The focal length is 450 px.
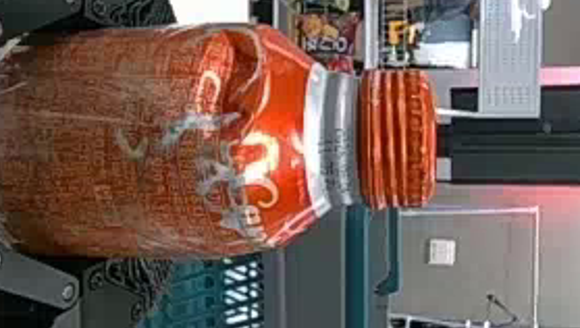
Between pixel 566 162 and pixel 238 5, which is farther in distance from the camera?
pixel 566 162

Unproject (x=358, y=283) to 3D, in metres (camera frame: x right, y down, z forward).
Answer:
(0.084, 0.144, 0.546)

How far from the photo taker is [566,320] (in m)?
2.06

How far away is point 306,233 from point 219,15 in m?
0.43

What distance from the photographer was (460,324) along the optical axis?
2075 millimetres

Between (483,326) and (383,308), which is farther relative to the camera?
(483,326)

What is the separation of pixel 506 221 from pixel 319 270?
6.982 ft

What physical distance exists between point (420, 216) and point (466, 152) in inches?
33.18

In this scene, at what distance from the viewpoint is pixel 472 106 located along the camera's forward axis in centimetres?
146.7

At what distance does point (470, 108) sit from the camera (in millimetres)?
1454

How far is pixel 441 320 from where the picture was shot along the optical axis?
218.2 centimetres

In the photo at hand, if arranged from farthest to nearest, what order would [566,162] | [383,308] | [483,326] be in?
[483,326], [566,162], [383,308]

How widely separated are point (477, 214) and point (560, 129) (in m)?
0.89

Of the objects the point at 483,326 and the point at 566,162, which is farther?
the point at 483,326

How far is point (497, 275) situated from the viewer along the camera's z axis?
83.68 inches

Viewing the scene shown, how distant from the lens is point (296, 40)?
1468mm

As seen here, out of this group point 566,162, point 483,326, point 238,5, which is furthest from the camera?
point 483,326

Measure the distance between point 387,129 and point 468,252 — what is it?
2253 millimetres

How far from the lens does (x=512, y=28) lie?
4.408 ft

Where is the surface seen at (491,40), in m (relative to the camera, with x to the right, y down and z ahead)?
(0.650, -0.400, 1.368)

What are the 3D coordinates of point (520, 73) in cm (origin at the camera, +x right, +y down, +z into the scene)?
(74.0, -29.0, 135.4)

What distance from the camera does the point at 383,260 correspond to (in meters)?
0.53

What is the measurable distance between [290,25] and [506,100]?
0.74 metres
